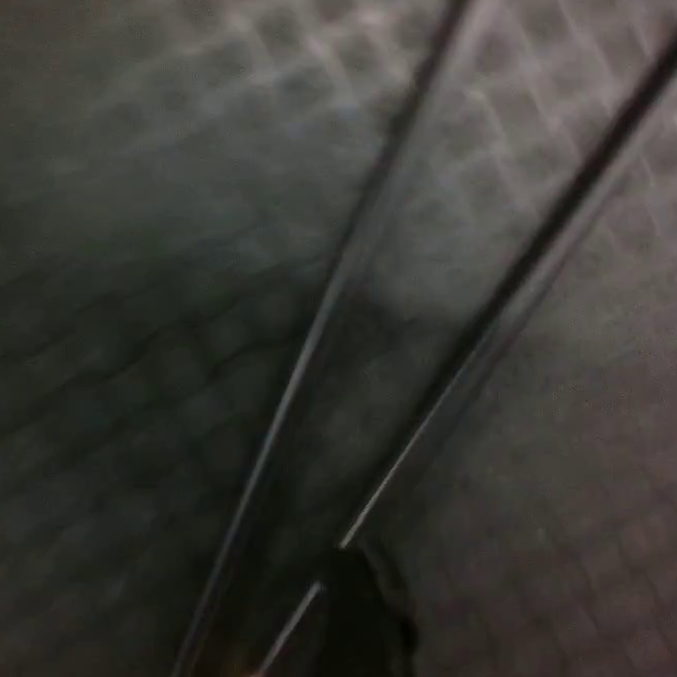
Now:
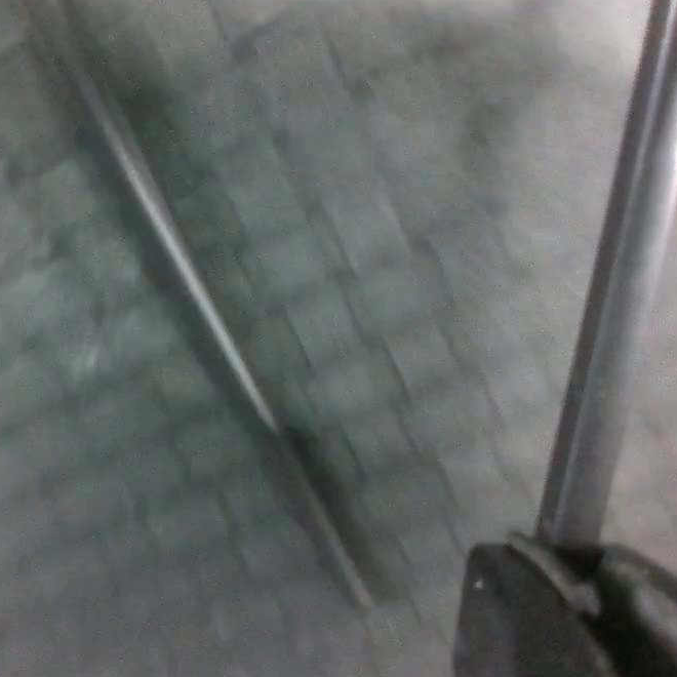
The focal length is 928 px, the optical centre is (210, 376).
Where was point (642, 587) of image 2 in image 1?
on the gripper
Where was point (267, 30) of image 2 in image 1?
[237, 357]
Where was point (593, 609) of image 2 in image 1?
on the gripper
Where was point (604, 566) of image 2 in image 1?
on the gripper
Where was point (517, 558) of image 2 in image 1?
on the gripper
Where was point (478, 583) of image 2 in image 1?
on the gripper
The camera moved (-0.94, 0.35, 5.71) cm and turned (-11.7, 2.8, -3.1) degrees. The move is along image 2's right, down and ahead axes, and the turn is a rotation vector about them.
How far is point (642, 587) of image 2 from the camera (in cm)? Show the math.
Same point in image 1: it moves with the camera, so can't triangulate
Depth: about 9.8 cm
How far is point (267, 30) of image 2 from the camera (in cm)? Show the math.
Same point in image 1: (237, 357)
Lens distortion: small
Corrected for the turn = (237, 357) rotated by (11.7, -2.8, 3.1) degrees = (198, 164)
Parallax in y = 164 - 30 = 134 px
Pixels from centre = 164 - 376 = -212 px
Depth = (focal length * move down - pixels from centre * move ahead) / parallax = (928 * 0.35 - (-212) * 5.71) / 134 = (324.8 - (-1210.52)) / 134 = 1535.32 / 134 = 11.5 cm
